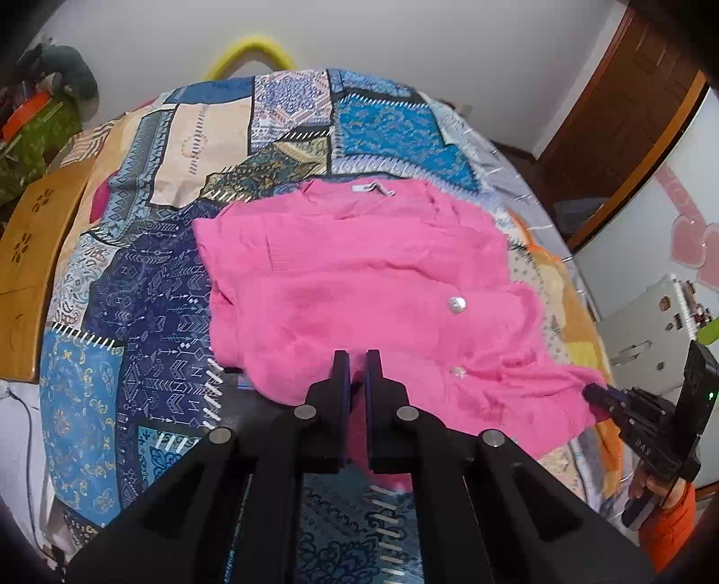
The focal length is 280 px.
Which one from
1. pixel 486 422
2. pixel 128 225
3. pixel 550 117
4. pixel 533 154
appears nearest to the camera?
pixel 486 422

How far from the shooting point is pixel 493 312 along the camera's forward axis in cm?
23.5

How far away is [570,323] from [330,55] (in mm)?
1416

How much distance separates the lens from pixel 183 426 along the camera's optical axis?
0.16 m

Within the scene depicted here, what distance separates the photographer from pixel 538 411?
0.626 ft

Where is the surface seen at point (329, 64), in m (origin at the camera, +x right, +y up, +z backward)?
(-0.150, 1.103, -1.007)

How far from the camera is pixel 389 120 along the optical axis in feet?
1.61

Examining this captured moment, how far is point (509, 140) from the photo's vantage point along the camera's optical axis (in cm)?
169.8

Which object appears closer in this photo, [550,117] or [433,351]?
[433,351]

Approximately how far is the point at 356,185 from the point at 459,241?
13.7 cm

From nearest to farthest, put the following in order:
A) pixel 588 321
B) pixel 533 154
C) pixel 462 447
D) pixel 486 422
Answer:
1. pixel 462 447
2. pixel 486 422
3. pixel 588 321
4. pixel 533 154

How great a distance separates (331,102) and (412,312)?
0.50 meters

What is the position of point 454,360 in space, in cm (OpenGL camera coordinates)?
(7.8, -5.8, -21.5)

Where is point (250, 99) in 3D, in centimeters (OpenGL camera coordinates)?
(-22.7, 39.8, -44.1)

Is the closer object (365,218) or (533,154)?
(365,218)

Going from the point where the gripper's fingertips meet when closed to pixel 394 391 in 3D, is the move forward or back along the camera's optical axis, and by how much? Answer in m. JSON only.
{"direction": "back", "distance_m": 0.037}

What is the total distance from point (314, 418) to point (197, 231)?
23.0 cm

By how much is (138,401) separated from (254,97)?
57.0 centimetres

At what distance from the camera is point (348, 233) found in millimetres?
252

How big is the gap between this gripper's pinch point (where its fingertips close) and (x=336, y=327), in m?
0.07

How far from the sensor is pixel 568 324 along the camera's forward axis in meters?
0.38

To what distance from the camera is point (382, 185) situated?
32.7 centimetres

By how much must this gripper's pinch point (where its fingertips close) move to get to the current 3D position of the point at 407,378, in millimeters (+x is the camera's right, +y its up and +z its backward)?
(31, -22, -40)

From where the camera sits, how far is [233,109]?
0.42m

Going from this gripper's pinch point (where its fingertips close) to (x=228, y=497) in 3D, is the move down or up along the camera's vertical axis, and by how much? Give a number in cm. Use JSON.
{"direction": "down", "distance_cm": 1.9}

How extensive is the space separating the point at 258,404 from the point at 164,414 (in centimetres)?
7.9

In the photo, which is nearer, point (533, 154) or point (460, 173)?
point (460, 173)
